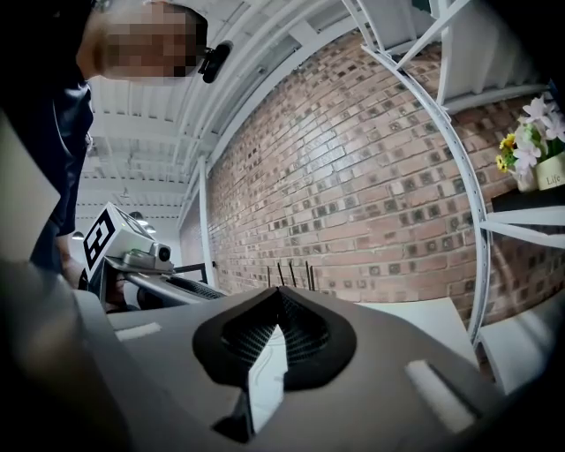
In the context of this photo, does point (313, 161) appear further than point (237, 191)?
No

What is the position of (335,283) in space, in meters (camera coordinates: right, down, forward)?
(0.267, 0.302, 0.578)

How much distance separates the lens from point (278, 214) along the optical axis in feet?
2.77

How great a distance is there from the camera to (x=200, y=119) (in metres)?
1.17

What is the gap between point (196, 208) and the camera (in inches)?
98.24

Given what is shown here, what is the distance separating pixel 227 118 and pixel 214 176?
2.667 feet

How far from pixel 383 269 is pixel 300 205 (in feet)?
1.65

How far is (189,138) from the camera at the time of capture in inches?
53.22

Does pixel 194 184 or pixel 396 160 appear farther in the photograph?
pixel 194 184

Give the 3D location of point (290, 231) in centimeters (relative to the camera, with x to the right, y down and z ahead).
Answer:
(5.8, 6.3, 77.9)

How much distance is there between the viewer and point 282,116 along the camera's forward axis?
801 millimetres

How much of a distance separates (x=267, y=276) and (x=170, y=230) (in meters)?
4.77

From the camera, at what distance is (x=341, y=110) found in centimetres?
52.5

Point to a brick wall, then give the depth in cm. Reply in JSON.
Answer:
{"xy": [370, 203], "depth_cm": 47.9}

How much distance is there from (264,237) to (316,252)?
418 millimetres

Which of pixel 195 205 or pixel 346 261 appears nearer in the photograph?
pixel 346 261

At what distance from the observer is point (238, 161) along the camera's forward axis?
1.22 metres

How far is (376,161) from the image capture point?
44.9 cm
